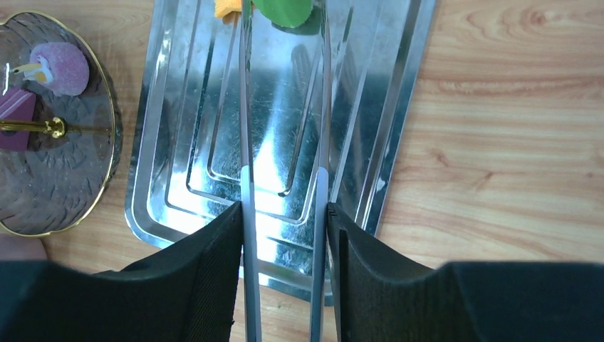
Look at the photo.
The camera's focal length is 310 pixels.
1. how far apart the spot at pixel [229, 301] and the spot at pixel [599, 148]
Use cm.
27.8cm
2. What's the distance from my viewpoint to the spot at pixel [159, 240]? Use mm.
323mm
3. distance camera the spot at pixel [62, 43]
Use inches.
12.6in
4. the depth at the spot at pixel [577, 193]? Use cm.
22.9cm
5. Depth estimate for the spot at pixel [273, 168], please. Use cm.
29.1cm
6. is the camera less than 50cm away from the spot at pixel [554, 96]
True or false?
true
